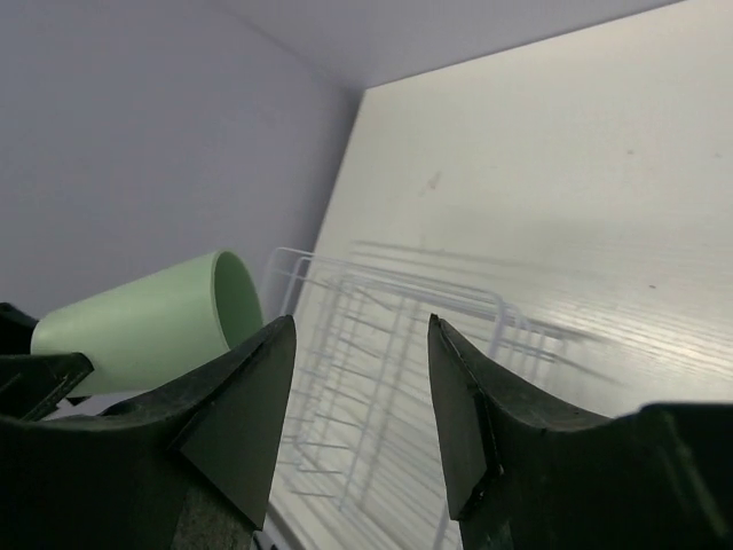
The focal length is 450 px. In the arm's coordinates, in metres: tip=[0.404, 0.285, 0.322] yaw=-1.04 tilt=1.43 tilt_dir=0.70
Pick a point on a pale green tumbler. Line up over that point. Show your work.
Pale green tumbler: pixel (151, 329)
Where the gripper would land: (689, 421)
Gap right in the picture ≈ -0.157 m
Gap up in the picture ≈ 0.035 m
Picture right, in the arm's axes = (cos(yaw), sin(yaw)) = (cos(-1.04), sin(-1.04)) = (0.506, -0.862)
Picture up, in the arm's axes = (-sin(yaw), cos(yaw)) = (0.862, 0.506)
Move = gap right × picture right + gap up × picture up = -0.157 × (0.506, -0.862) + 0.035 × (0.862, 0.506) = (-0.049, 0.153) m
Goal = tip + move = (0.404, 0.285) + (-0.049, 0.153) = (0.355, 0.438) m
Length of the move = √((-0.049)² + 0.153²) = 0.161 m
Already lined up (within 0.02 m)? 0.161 ≥ 0.02, so no
